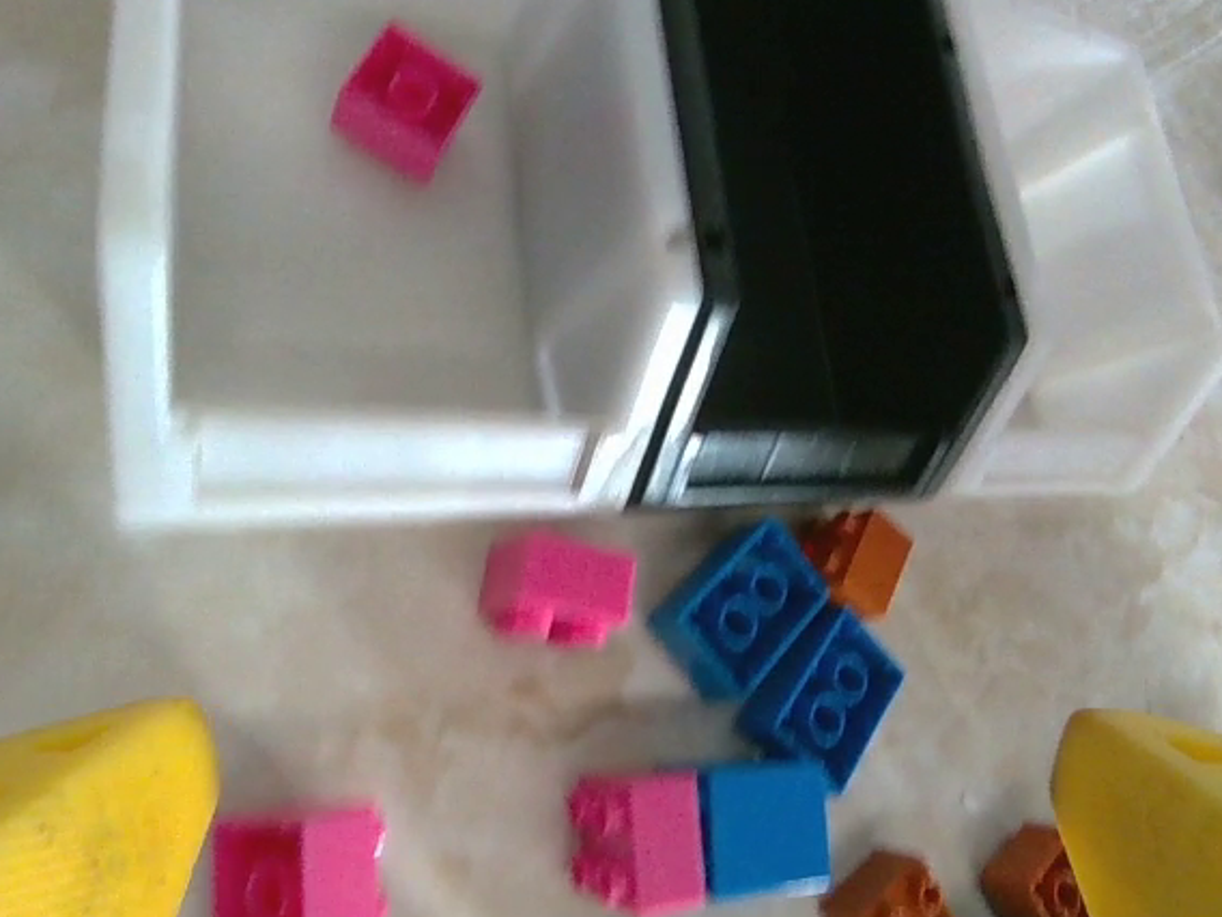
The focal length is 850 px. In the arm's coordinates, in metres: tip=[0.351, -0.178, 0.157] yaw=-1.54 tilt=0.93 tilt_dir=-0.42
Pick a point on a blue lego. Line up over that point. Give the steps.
Blue lego: at (734, 616)
Going straight down, the gripper lands at: (341, 744)
Offset right in the picture ≈ 0.106 m
Offset up in the picture ≈ 0.038 m
Picture right, in the arm's axes = (cos(yaw), sin(yaw)) = (cos(-1.54), sin(-1.54)) = (0.031, -1.000)
Picture up, in the arm's axes = (-sin(yaw), cos(yaw)) = (1.000, 0.031)
Move = offset right × picture right + offset up × picture up = 0.106 × (0.031, -1.000) + 0.038 × (1.000, 0.031) = (0.041, -0.105) m
Goal = tip + move = (0.351, -0.178) + (0.041, -0.105) = (0.392, -0.283) m
Length of the move = √(0.041² + (-0.105)²) = 0.113 m
Lined up before moving (within 0.02 m)? 0.113 ≥ 0.02, so no
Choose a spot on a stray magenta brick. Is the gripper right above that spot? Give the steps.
Stray magenta brick: at (558, 588)
Going straight down, the gripper lands at: (341, 744)
Offset right in the picture ≈ 0.042 m
Offset up in the picture ≈ 0.039 m
Picture right, in the arm's axes = (cos(yaw), sin(yaw)) = (cos(-1.54), sin(-1.54)) = (0.031, -1.000)
Picture up, in the arm's axes = (-sin(yaw), cos(yaw)) = (1.000, 0.031)
Move = offset right × picture right + offset up × picture up = 0.042 × (0.031, -1.000) + 0.039 × (1.000, 0.031) = (0.040, -0.041) m
Goal = tip + move = (0.351, -0.178) + (0.040, -0.041) = (0.391, -0.219) m
Length of the move = √(0.040² + (-0.041)²) = 0.057 m
Lined up (within 0.02 m)? 0.057 ≥ 0.02, so no
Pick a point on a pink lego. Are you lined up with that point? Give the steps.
Pink lego: at (405, 100)
Going straight down, the gripper lands at: (341, 744)
Offset right in the picture ≈ -0.010 m (measured parallel to the ground, though from here the point appears right of the landing spot)
Offset up in the picture ≈ 0.173 m
Picture right, in the arm's axes = (cos(yaw), sin(yaw)) = (cos(-1.54), sin(-1.54)) = (0.031, -1.000)
Picture up, in the arm's axes = (-sin(yaw), cos(yaw)) = (1.000, 0.031)
Move = offset right × picture right + offset up × picture up = -0.010 × (0.031, -1.000) + 0.173 × (1.000, 0.031) = (0.173, 0.015) m
Goal = tip + move = (0.351, -0.178) + (0.173, 0.015) = (0.524, -0.163) m
Length of the move = √(0.173² + 0.015²) = 0.174 m
Lined up (within 0.02 m)? 0.174 ≥ 0.02, so no
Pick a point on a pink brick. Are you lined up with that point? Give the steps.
Pink brick: at (637, 857)
Going straight down, the gripper lands at: (341, 744)
Offset right in the picture ≈ 0.067 m
Offset up in the picture ≈ -0.025 m
Picture right, in the arm's axes = (cos(yaw), sin(yaw)) = (cos(-1.54), sin(-1.54)) = (0.031, -1.000)
Picture up, in the arm's axes = (-sin(yaw), cos(yaw)) = (1.000, 0.031)
Move = offset right × picture right + offset up × picture up = 0.067 × (0.031, -1.000) + (-0.025) × (1.000, 0.031) = (-0.023, -0.068) m
Goal = tip + move = (0.351, -0.178) + (-0.023, -0.068) = (0.328, -0.246) m
Length of the move = √((-0.023)² + (-0.068)²) = 0.072 m
Lined up (within 0.02 m)? 0.072 ≥ 0.02, so no
